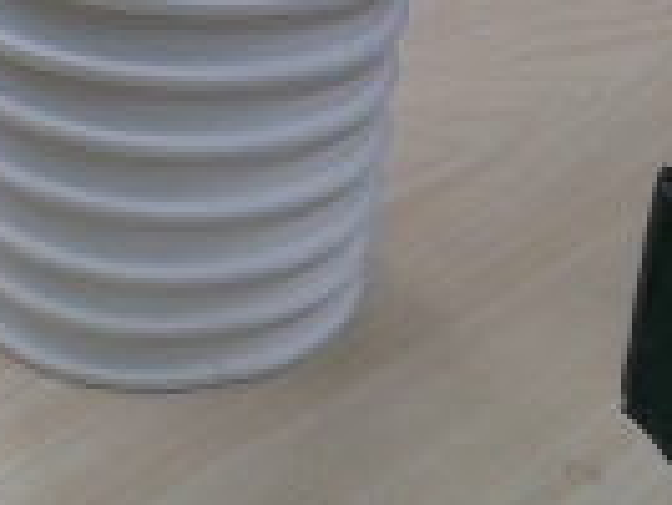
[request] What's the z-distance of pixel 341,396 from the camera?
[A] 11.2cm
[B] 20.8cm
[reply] [B] 20.8cm
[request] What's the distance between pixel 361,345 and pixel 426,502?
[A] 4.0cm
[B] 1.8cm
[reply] [A] 4.0cm
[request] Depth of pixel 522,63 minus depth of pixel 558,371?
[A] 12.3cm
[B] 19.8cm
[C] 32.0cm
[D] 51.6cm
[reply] [A] 12.3cm
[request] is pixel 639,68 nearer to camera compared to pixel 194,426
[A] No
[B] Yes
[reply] [A] No
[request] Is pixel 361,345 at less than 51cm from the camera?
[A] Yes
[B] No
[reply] [A] Yes
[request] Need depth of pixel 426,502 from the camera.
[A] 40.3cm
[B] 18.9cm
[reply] [B] 18.9cm
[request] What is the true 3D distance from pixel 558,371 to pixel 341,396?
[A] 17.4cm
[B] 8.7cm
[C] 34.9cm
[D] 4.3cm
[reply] [D] 4.3cm
